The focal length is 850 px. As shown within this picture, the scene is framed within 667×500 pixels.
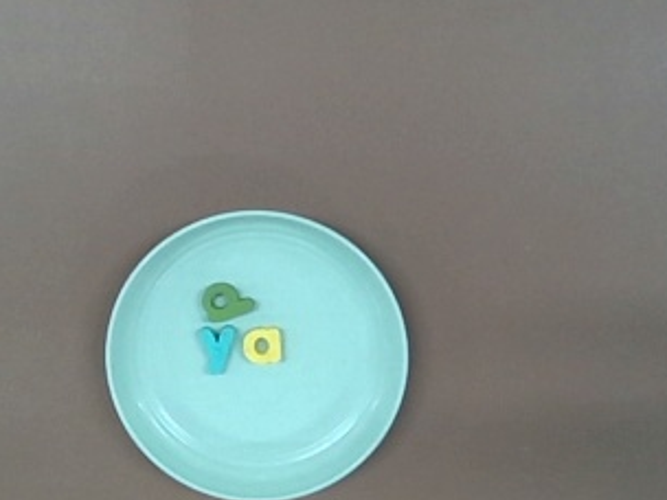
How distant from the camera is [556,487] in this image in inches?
23.57

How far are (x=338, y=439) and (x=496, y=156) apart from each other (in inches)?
8.53

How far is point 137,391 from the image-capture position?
566 mm

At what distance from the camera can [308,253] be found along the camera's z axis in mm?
562

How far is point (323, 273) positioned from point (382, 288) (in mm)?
42

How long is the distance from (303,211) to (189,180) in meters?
0.08

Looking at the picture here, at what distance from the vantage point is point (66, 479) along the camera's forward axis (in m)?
0.59

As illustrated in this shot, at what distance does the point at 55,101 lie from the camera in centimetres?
55.1

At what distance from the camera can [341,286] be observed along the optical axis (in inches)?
22.28

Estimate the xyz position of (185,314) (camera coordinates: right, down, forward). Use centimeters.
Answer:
(-10.0, 4.4, 56.9)

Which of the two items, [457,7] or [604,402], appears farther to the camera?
[604,402]

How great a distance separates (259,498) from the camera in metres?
0.57

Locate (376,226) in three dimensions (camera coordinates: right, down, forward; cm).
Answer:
(2.8, -1.5, 56.9)

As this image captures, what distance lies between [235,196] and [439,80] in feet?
0.50

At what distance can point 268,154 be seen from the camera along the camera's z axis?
0.56 m

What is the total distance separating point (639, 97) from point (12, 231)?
0.42m

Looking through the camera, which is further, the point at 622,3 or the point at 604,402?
the point at 604,402

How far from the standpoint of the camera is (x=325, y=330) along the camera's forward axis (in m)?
0.57

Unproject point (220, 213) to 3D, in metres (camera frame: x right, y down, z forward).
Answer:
(-0.076, -0.024, 0.565)

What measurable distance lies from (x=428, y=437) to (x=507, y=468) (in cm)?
6.0
